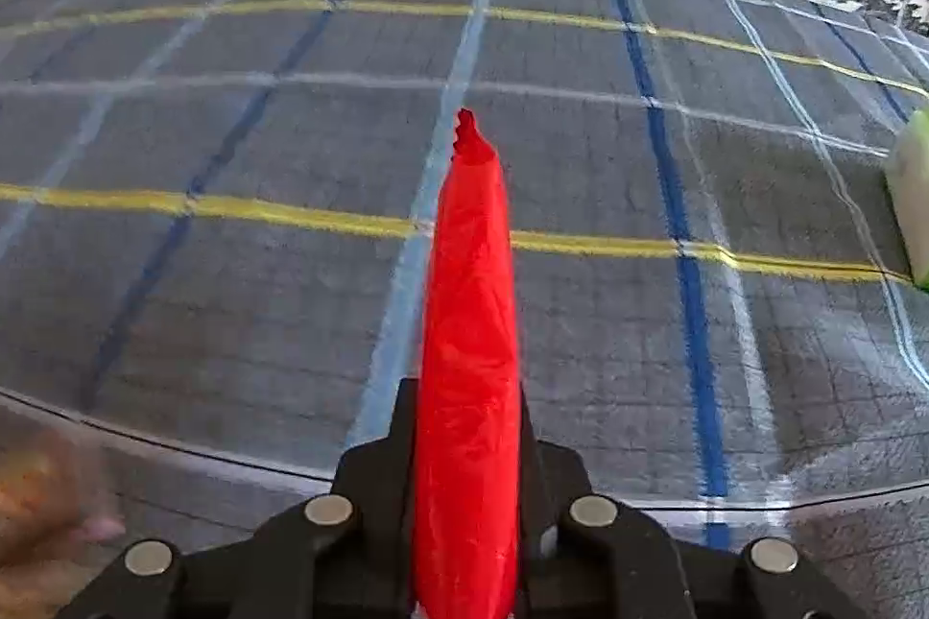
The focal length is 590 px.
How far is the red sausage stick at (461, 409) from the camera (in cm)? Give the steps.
Real size ≈ 1.6 cm
Opposite edges: (416, 408), (522, 411)
Size in the image = √((522 - 416)² + (411 - 408)²) = 106 px
Distance = focal length · real size / size in the image = 590 · 1.6 / 106 = 8.9 cm
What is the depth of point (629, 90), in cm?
31.2
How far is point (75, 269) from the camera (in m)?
0.212
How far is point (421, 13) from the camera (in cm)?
37.9
